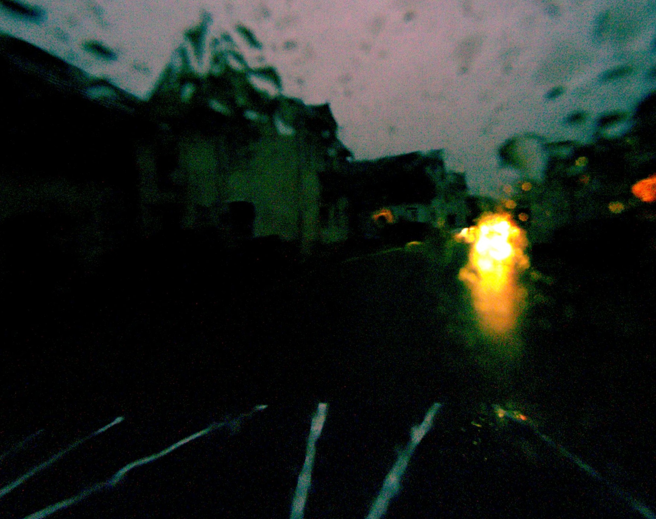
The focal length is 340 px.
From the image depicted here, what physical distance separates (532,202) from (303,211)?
1158 centimetres

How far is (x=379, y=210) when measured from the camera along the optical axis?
39645 mm

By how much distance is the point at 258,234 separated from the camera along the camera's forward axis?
49.3 ft

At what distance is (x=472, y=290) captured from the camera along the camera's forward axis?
9.48 metres

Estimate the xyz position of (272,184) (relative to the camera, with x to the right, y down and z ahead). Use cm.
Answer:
(-248, -330, 1456)

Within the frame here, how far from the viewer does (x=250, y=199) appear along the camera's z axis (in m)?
14.9

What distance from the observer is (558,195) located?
1642 cm

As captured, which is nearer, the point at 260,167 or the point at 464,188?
the point at 260,167

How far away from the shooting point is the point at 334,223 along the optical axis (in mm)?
20556

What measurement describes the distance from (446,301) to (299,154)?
941 cm

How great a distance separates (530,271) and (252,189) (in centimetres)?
1164

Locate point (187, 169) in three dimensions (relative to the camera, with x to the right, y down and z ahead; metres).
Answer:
(-6.63, -4.25, 15.48)

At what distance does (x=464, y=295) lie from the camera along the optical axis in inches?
343

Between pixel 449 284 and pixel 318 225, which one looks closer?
pixel 449 284

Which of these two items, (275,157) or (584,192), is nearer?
(275,157)

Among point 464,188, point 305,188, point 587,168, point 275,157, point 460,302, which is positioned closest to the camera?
point 460,302

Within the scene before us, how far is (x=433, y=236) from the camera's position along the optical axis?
36159mm

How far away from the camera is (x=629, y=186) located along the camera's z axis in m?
15.1

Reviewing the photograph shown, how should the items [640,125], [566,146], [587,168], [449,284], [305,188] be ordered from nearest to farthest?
[449,284]
[305,188]
[587,168]
[566,146]
[640,125]

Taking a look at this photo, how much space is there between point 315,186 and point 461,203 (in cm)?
4931

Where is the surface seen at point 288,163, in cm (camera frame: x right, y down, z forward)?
(-171, -411, 1424)

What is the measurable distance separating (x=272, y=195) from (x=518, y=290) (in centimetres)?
994

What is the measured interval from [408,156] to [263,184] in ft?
102
